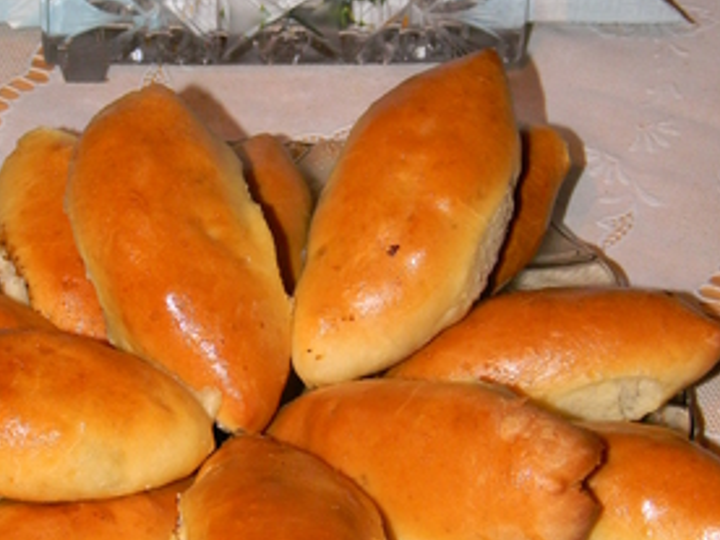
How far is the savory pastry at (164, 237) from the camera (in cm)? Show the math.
Edges: (122, 96), (243, 432)
Actual span ≈ 10.0 cm
Span in the image = √((243 − 122)² + (432 − 96)²) = 357 px
Focal length ≈ 1950 px
Distance = focal length × actual span / span in the image = 1950 × 10.0 / 357 = 54.6 cm
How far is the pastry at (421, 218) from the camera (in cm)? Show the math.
Edges: (465, 59), (357, 379)
Actual span ≈ 9.6 cm
Span in the image = √((465 − 357)² + (379 − 59)²) = 338 px
Distance = focal length × actual span / span in the image = 1950 × 9.6 / 338 = 55.4 cm
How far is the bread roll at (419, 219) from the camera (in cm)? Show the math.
Edges: (458, 60), (359, 379)
Actual span ≈ 9.5 cm
Span in the image = √((458 − 359)² + (379 − 60)²) = 334 px
Distance = focal length × actual span / span in the image = 1950 × 9.5 / 334 = 55.5 cm
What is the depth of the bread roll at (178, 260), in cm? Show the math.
Edges: (126, 95), (248, 433)
Actual span ≈ 10.1 cm
Span in the image = √((248 − 126)² + (433 − 95)²) = 359 px
Distance = focal length × actual span / span in the image = 1950 × 10.1 / 359 = 54.9 cm
